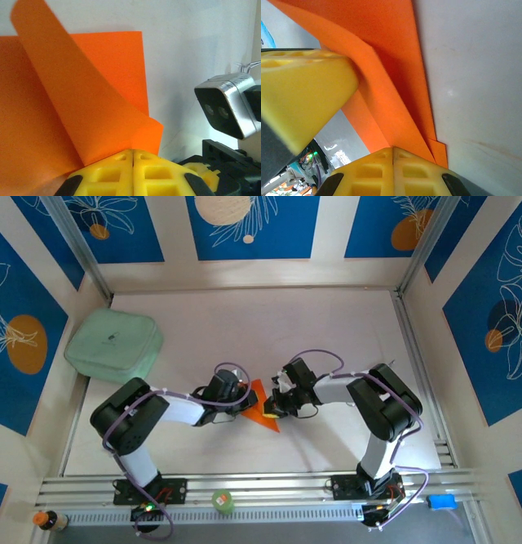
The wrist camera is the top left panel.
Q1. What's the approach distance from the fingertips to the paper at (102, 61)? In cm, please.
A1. 1.7 centimeters

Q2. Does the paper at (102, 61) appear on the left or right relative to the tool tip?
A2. left

